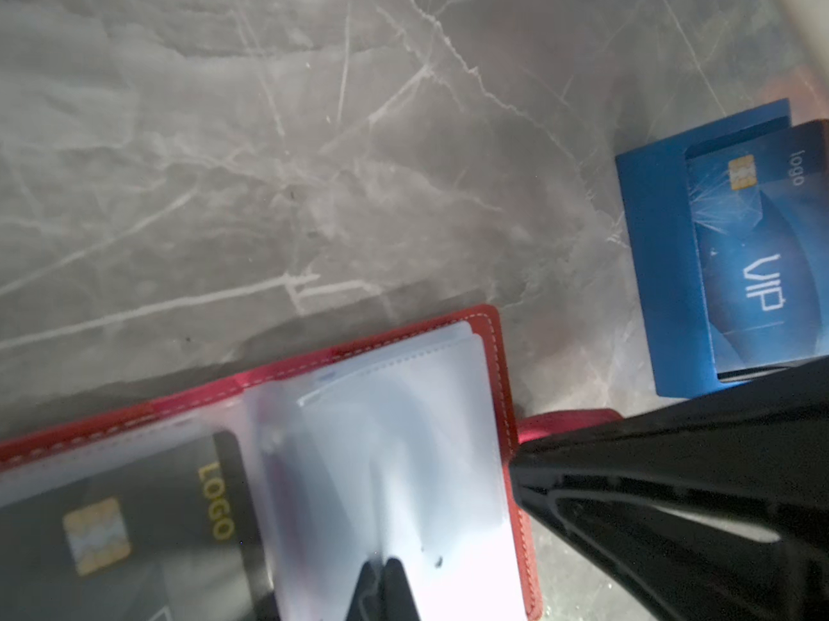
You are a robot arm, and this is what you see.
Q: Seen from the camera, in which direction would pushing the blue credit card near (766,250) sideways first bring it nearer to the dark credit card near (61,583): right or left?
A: Left.
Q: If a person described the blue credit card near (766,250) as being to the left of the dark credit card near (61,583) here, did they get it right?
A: No.
